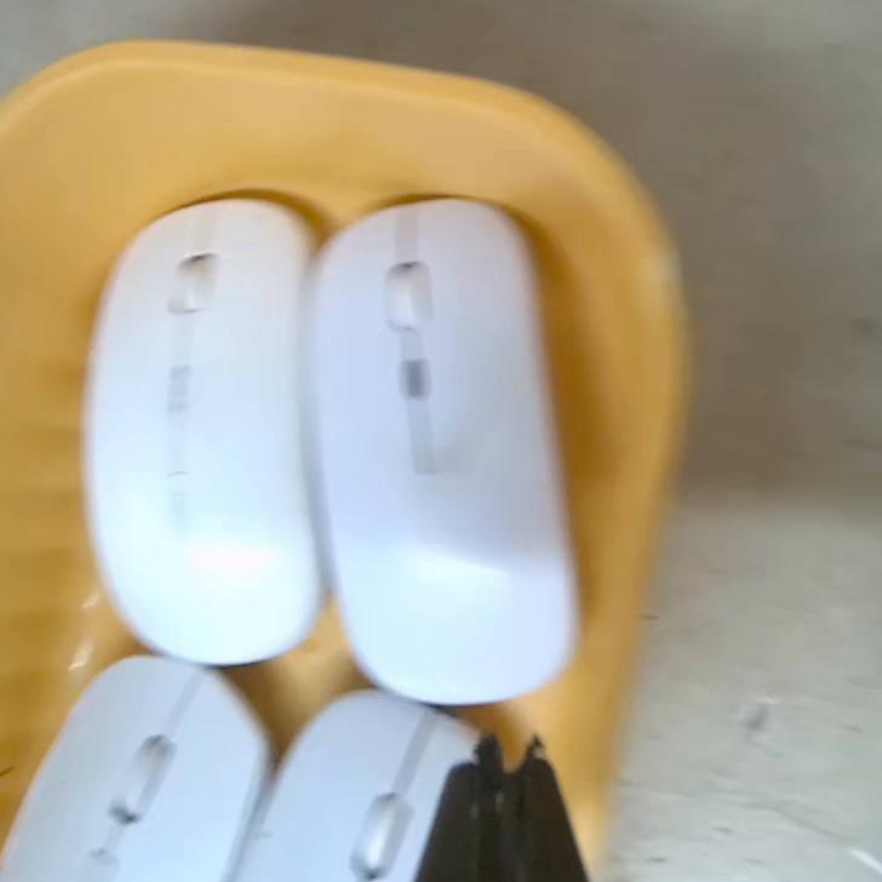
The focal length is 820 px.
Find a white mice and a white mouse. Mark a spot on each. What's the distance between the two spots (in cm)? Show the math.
White mice: pixel (450, 554), depth ≈ 17.7 cm
White mouse: pixel (143, 802), depth ≈ 19.1 cm
Difference in the image plane ≈ 9.3 cm
Depth difference = 19.1 - 17.7 = 1.4 cm
Straight-line distance = √(difference in the image plane² + depth difference²) = √(9.3² + 1.4²) = 9.4 cm
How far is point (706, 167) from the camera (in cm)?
20.2
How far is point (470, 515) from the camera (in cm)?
17.6
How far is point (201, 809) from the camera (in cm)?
18.9
